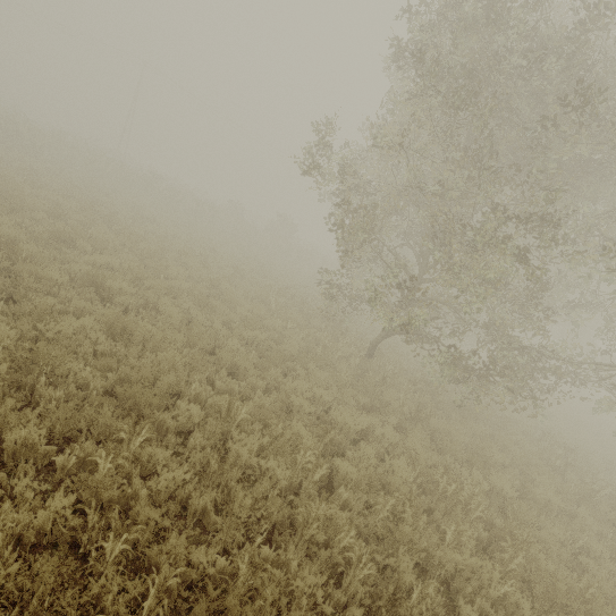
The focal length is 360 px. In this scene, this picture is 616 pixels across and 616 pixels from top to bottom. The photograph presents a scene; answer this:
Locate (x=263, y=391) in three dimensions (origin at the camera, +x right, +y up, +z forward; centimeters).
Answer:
(-97, -191, 819)

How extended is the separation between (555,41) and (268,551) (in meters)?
11.5

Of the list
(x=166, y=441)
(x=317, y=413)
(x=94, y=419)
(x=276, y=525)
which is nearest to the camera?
(x=276, y=525)

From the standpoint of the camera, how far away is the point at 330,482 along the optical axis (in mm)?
6211

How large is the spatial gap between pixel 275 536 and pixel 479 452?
679cm

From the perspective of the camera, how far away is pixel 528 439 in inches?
491

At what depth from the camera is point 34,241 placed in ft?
33.6

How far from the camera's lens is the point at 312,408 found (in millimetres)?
7392

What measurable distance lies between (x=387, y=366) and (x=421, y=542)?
7838 millimetres

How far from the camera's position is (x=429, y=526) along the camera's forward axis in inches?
225

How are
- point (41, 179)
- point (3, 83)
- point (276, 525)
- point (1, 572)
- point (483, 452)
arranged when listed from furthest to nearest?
1. point (3, 83)
2. point (41, 179)
3. point (483, 452)
4. point (276, 525)
5. point (1, 572)

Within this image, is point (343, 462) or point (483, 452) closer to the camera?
point (343, 462)

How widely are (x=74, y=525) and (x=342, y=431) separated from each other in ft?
16.1

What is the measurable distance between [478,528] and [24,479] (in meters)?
6.70

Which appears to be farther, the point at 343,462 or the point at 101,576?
the point at 343,462

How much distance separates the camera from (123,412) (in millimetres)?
5289

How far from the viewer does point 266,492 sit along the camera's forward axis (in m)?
4.84

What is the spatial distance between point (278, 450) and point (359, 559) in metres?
2.08

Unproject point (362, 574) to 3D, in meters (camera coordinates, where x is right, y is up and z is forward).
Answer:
(0.62, -3.02, 3.96)

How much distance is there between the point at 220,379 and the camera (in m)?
7.51

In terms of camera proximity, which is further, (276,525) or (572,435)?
(572,435)
